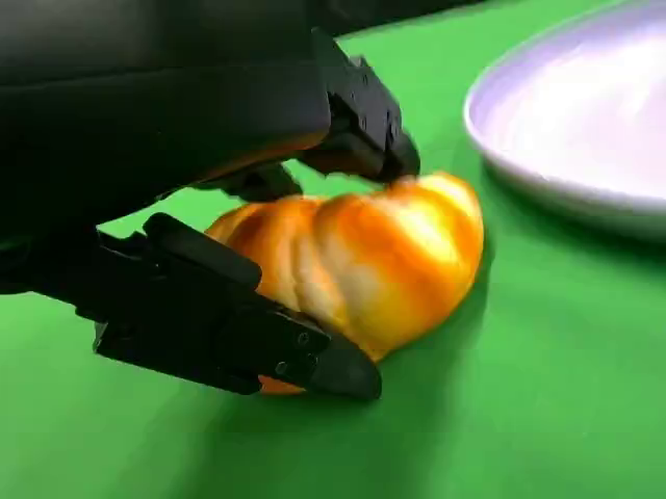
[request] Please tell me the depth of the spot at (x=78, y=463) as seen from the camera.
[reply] approximately 0.134 metres
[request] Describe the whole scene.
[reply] A black gripper reaches in from the left and has its fingers around a golden-brown bread roll. The roll rests on a bright green surface. Part of a pale, purplish plate is visible at the upper right.
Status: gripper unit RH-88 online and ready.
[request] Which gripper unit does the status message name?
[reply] Unit RH-88
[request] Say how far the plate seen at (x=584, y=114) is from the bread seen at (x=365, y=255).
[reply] approximately 0.147 metres
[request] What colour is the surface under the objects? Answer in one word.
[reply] Green
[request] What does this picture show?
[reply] A black robotic gripper is closing around a golden-brown piece of bread on a green surface, with part of a plate nearby.
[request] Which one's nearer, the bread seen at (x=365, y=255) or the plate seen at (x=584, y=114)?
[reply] the bread
